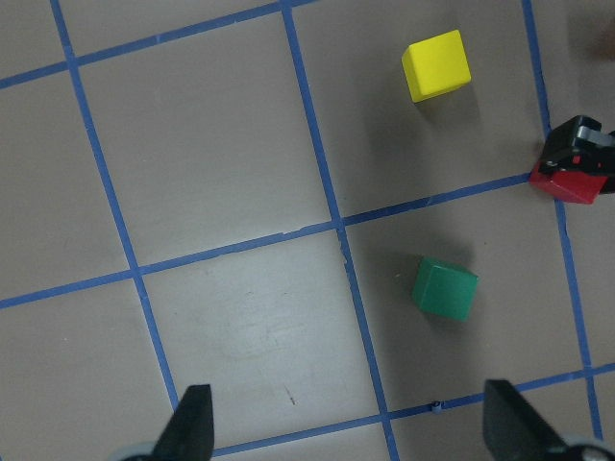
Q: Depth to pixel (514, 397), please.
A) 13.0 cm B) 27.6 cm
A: A
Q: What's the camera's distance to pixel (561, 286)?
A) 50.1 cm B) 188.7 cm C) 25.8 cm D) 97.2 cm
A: A
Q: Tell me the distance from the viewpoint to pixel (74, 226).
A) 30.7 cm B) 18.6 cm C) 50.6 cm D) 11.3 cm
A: C
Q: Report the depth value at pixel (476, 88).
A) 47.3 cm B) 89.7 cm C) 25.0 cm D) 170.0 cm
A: A
